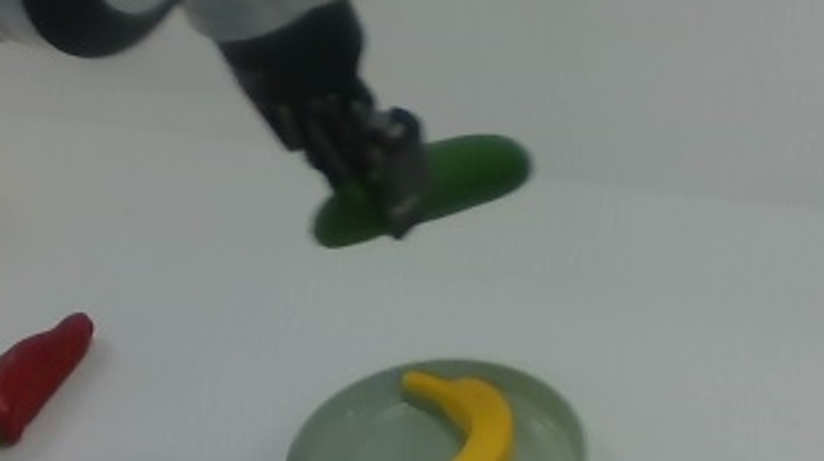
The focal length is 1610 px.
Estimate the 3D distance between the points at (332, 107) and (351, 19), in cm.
4.8
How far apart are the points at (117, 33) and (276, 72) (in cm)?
13.6
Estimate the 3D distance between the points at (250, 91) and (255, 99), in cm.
0.6
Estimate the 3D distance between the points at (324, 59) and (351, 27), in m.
0.024
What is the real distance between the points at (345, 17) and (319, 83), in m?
0.037
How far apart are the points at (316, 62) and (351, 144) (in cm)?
6.8
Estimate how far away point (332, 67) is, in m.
0.831
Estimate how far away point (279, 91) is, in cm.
83.3
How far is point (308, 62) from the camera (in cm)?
82.2
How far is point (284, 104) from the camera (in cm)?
84.0
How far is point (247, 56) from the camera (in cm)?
82.1
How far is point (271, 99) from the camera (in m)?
0.840
